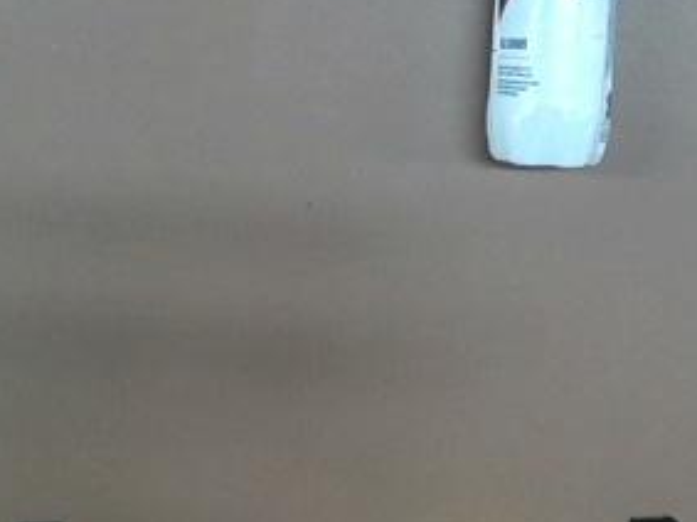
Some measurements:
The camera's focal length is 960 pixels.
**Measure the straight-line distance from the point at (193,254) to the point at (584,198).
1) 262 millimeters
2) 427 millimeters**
1)

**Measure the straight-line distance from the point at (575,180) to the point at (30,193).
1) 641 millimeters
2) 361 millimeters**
2)

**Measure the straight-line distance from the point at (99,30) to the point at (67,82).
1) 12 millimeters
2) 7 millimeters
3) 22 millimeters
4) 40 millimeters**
4)

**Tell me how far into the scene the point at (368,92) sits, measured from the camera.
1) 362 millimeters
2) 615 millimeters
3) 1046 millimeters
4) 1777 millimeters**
2)

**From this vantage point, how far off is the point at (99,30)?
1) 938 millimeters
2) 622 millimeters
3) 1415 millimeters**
2)

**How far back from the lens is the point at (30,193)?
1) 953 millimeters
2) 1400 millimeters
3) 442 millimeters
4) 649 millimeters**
4)

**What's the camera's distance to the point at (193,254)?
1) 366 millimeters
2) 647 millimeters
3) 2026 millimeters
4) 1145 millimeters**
2)

